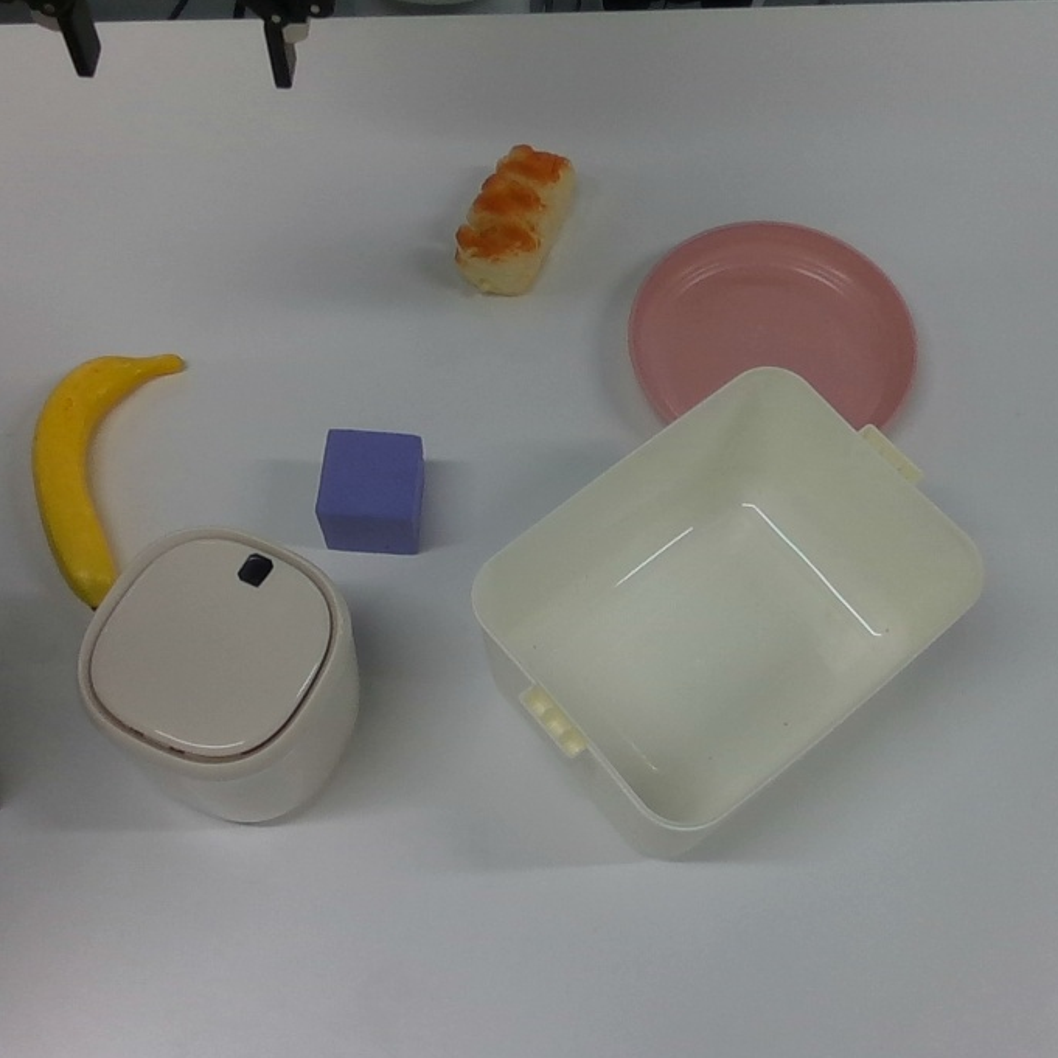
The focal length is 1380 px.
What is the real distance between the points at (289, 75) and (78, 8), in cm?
9.7
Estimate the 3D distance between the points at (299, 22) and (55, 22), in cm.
10.9
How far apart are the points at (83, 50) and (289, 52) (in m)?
0.10
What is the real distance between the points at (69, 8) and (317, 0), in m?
0.12
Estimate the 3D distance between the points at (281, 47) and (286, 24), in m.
0.02
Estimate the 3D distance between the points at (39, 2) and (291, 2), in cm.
11.0
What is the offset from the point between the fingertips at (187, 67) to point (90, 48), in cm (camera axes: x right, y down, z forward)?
-4.3, -0.6, -0.7
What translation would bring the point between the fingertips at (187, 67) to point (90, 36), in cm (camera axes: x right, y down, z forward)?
-4.3, -1.2, -0.7
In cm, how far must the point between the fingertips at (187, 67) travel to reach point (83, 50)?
4.7
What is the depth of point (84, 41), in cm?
63.6
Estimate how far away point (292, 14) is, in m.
0.61
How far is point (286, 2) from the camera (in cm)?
60.7
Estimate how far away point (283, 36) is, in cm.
62.4
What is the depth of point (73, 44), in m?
0.63
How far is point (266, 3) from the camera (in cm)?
60.2
